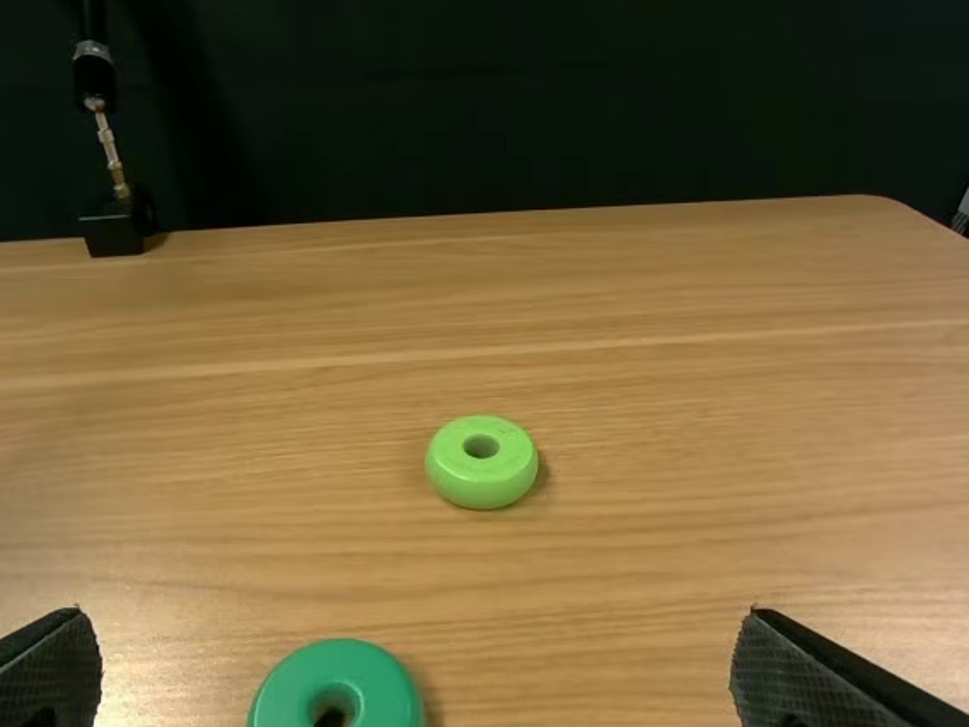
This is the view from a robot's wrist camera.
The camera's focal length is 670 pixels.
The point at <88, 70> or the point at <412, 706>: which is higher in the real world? point at <88, 70>
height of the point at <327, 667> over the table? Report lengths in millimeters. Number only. 21
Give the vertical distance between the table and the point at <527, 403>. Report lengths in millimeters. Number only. 0
